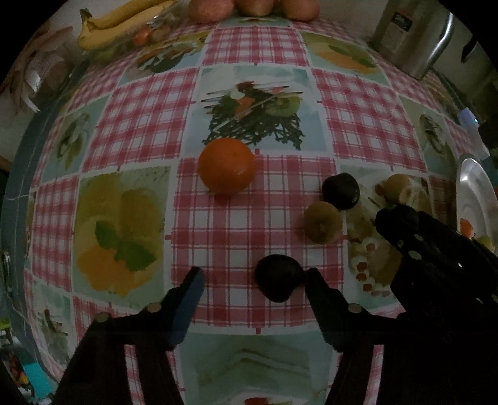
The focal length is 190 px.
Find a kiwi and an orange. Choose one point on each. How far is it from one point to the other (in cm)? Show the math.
Kiwi: pixel (322, 217), depth ≈ 11.0 cm
Orange: pixel (227, 168), depth ≈ 10.9 cm
Offset in the image plane ≈ 6.4 cm
Depth offset = 11.0 - 10.9 = 0.1 cm
Total distance = √(offset in the image plane² + depth offset²) = √(6.4² + 0.1²) = 6.4 cm
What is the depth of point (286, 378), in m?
0.107
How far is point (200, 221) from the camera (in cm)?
13.2
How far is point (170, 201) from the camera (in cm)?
13.5
